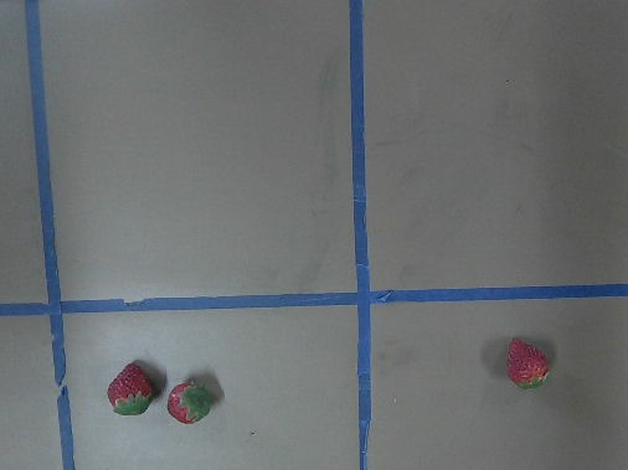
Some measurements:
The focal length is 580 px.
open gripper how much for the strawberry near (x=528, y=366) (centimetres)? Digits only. 3.1
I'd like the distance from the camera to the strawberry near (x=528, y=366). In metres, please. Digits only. 0.439
